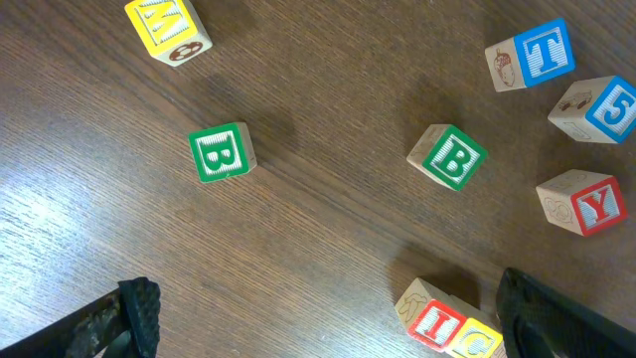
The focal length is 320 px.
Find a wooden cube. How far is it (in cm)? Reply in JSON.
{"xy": [592, 114], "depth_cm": 19.0}
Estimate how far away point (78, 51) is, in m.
0.204
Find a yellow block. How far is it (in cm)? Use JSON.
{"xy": [478, 339], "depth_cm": 21.3}
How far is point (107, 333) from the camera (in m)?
0.070
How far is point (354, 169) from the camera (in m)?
0.221
